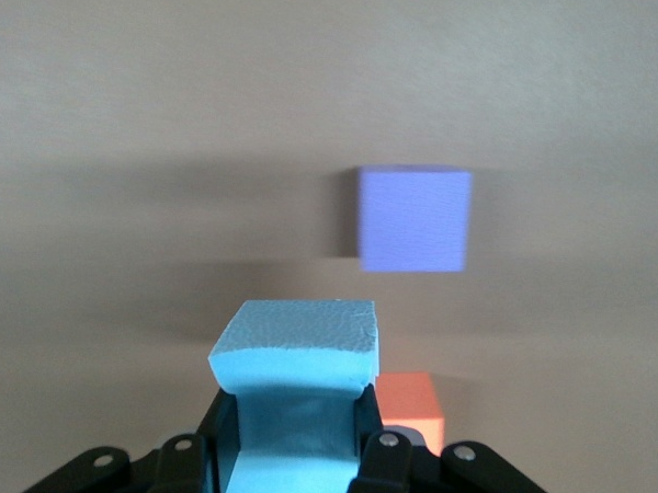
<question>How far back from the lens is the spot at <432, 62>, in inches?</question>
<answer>Approximately 10.6in.</answer>
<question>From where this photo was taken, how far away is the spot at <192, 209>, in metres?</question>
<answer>The spot at <192, 209> sits about 0.301m away.</answer>
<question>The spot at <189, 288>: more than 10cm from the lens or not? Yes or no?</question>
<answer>Yes</answer>
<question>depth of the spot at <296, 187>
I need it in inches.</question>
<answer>It's about 11.6in away.</answer>
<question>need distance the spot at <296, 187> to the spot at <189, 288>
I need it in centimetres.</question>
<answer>I'd say 11.2cm.</answer>
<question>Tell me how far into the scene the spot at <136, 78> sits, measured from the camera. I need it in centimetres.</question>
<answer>Roughly 27.8cm.</answer>
